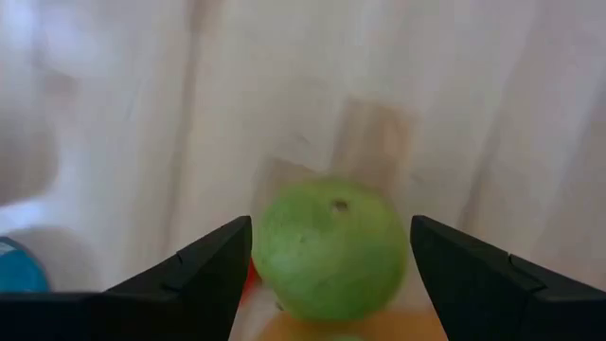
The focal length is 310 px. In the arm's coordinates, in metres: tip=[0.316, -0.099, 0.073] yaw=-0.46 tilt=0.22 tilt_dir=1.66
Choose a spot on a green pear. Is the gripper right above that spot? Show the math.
Green pear: at (330, 248)
Going straight down, the gripper lands at: (336, 206)
Gap right in the image ≈ -0.002 m
Gap up in the image ≈ -0.016 m
Image right, in the arm's axes = (cos(yaw), sin(yaw)) = (cos(-0.46), sin(-0.46)) = (0.896, -0.444)
Image up, in the arm's axes = (-sin(yaw), cos(yaw)) = (0.444, 0.896)
Move = gap right · image right + gap up · image up = -0.002 · (0.896, -0.444) + (-0.016) · (0.444, 0.896) = (-0.009, -0.013) m
Target = tip + move = (0.316, -0.099) + (-0.009, -0.013) = (0.307, -0.112) m
Length of the move = √((-0.009)² + (-0.013)²) = 0.016 m
Lined up (within 0.02 m)? 0.016 < 0.02, so yes
